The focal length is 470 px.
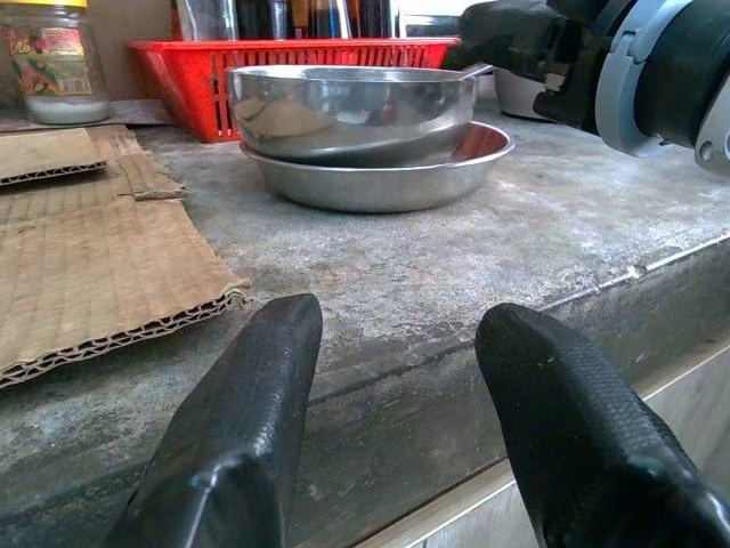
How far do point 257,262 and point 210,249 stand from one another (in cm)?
2.0

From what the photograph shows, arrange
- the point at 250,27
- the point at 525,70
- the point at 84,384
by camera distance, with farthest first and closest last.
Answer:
the point at 250,27, the point at 525,70, the point at 84,384

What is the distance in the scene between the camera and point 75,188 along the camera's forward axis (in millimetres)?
268

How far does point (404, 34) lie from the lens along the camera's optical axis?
1.590 ft

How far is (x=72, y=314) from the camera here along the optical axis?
0.474ft

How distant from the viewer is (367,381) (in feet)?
0.449

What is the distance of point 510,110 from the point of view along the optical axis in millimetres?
553

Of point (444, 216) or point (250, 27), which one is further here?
point (250, 27)

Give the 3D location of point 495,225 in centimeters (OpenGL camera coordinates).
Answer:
(6.4, 2.5, -23.6)

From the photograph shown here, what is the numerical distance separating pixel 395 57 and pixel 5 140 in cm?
33.9

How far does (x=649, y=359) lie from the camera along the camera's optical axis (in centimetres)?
23.8

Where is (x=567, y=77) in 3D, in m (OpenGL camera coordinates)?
(0.079, 0.079, -0.186)

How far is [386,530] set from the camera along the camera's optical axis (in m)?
0.176

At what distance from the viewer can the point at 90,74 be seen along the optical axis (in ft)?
1.486

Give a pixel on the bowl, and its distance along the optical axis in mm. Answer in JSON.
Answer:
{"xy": [341, 107], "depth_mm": 220}

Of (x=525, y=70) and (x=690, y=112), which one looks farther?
(x=525, y=70)

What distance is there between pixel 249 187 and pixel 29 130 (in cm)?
29.1

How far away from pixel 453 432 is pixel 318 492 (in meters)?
0.053
